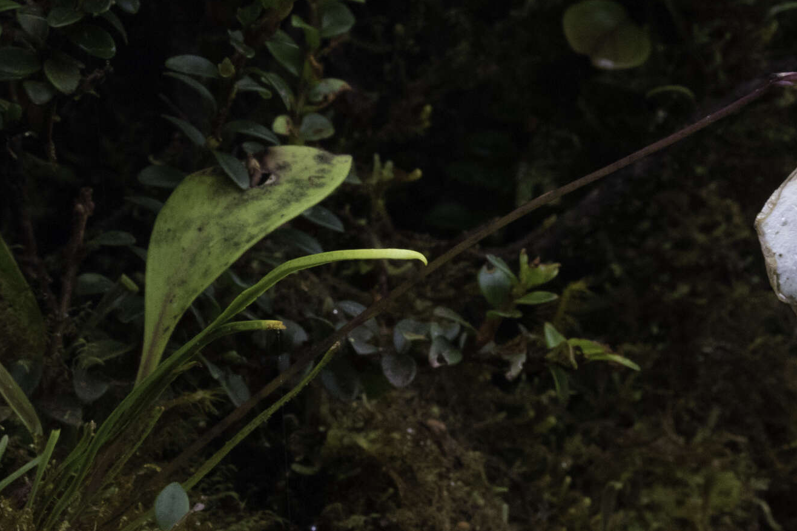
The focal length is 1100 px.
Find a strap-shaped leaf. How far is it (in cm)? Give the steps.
Pixel: (224, 229)
Endpoints: (137, 373), (310, 148)
Size in pixels = √((310 - 137)² + (373 - 148)²) = 284 px
Real size ≈ 5.0 cm
Distance from the camera = focal length × real size / size in pixels = 1100 × 5.0 / 284 = 19.4 cm
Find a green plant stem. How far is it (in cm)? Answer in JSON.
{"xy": [453, 253], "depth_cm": 17.6}
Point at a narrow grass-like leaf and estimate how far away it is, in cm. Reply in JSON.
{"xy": [13, 393], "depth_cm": 18.2}
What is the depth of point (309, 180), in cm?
19.9
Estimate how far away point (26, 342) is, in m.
0.207
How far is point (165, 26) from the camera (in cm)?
25.8
